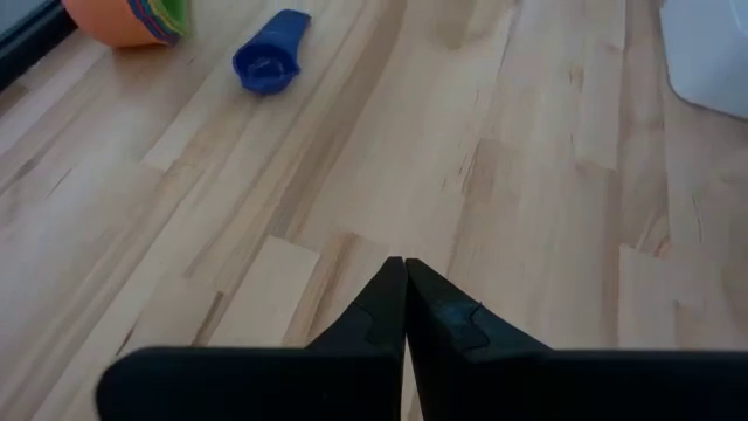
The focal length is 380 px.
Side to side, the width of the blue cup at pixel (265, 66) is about five centimetres.
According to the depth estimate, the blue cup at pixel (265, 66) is thirty-four centimetres from the camera.
